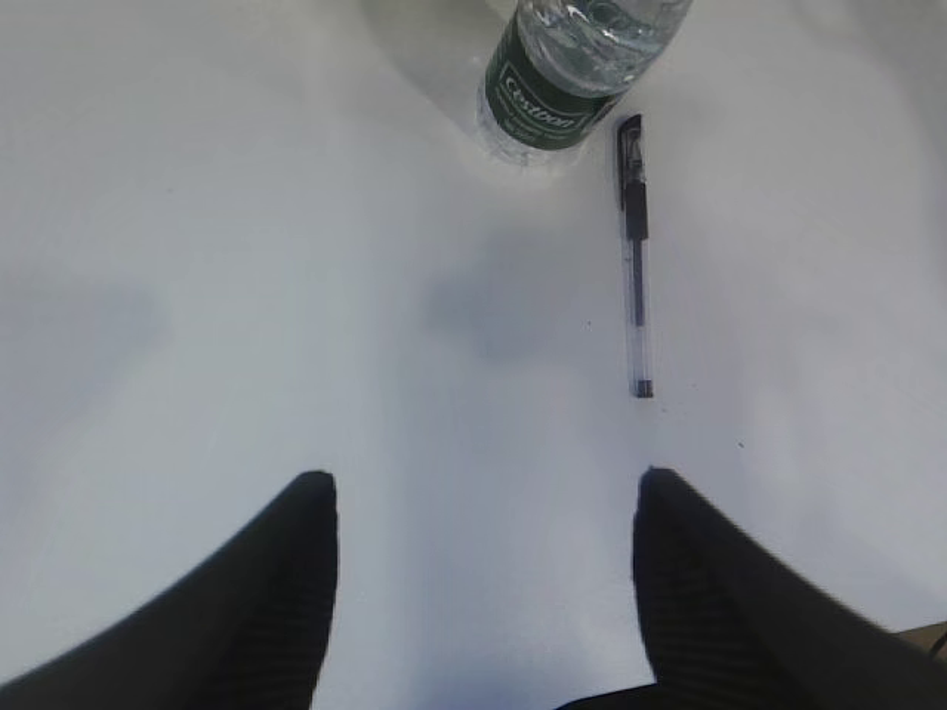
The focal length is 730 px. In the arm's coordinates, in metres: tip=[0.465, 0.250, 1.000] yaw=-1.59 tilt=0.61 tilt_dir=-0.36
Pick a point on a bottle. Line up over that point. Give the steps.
Bottle: pixel (577, 67)
Spot straight below the gripper: (366, 492)
Gap right in the picture: about 0.067 m
Gap up in the picture: about 0.167 m
Picture right, in the arm's axes = (cos(yaw), sin(yaw)) = (cos(-1.59), sin(-1.59)) = (-0.019, -1.000)
Picture up, in the arm's axes = (-sin(yaw), cos(yaw)) = (1.000, -0.019)
Move = gap right * picture right + gap up * picture up = 0.067 * (-0.019, -1.000) + 0.167 * (1.000, -0.019) = (0.166, -0.070) m
New position = tip + move = (0.465, 0.250) + (0.166, -0.070) = (0.631, 0.180) m
Distance to move = sqrt(0.166^2 + (-0.070)^2) = 0.180 m
Lined up to begin with (within 0.02 m)? 0.180 >= 0.02, so no
